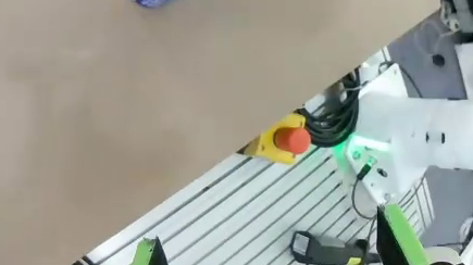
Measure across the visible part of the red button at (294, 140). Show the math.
Real span ≈ 5.1 cm
Endpoints: (274, 140), (310, 140)
Apparent span = 310 - 274 = 36 px
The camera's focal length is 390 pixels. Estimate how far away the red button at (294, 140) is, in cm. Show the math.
Distance from the camera = focal length × real span / apparent span = 390 × 5.1 / 36 = 55.2 cm
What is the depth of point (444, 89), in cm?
248.6
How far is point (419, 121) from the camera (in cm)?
60.9
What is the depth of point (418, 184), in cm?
86.0
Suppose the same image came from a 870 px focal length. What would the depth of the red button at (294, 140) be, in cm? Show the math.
Distance from the camera = focal length × real span / apparent span = 870 × 5.1 / 36 = 123.2 cm
